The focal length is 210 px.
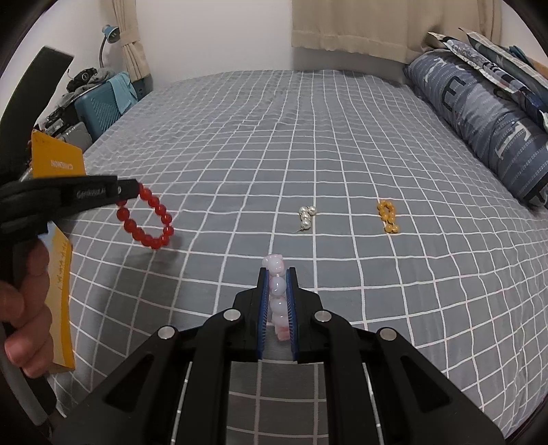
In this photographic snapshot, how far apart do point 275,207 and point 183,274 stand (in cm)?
15.1

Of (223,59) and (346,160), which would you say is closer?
(346,160)

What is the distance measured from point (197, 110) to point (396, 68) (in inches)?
39.01

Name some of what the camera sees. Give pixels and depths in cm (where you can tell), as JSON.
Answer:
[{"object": "pearl beads", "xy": [307, 217], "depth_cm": 27.1}, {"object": "red bead bracelet", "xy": [147, 219]}, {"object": "pink bead bracelet", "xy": [276, 291]}, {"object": "checked bed", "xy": [308, 137], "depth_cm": 45.9}, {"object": "amber beads", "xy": [387, 216], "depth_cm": 26.9}]

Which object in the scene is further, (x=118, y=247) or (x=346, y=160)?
(x=346, y=160)

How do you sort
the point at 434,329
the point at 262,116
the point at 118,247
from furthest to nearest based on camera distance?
1. the point at 262,116
2. the point at 118,247
3. the point at 434,329

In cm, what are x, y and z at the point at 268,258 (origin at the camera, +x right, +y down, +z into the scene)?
(-0.7, 2.1, 12.5)

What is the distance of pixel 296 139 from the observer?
17.79 inches

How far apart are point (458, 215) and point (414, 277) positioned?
18.2 centimetres

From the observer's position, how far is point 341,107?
61.1 centimetres

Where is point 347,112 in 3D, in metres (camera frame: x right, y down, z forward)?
(0.216, -0.355, 0.587)

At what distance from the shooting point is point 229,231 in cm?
26.5

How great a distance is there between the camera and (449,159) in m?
0.414

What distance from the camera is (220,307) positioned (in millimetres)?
196

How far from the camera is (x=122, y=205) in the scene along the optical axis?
15.0 centimetres

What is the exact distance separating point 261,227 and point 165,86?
3.782ft

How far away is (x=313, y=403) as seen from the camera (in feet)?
0.430

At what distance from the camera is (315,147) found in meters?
0.423
